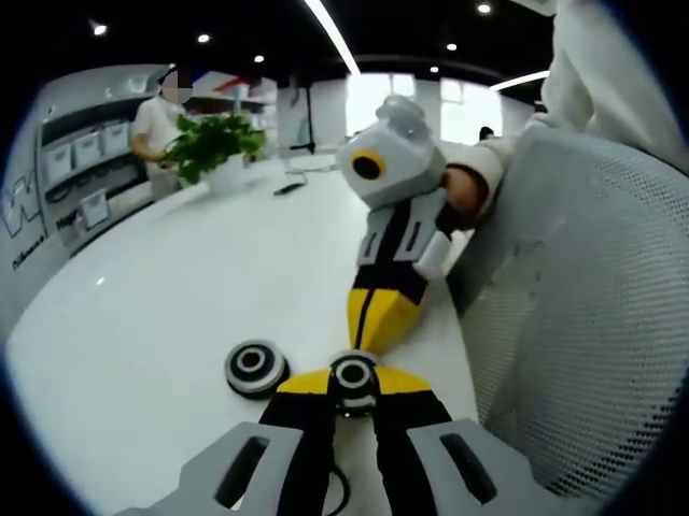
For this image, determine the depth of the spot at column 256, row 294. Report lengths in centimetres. 21.8 centimetres.
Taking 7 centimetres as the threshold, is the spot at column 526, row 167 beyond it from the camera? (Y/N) Y.
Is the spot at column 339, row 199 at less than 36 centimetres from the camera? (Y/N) N.
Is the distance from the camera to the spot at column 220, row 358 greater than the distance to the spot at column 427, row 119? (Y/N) N.
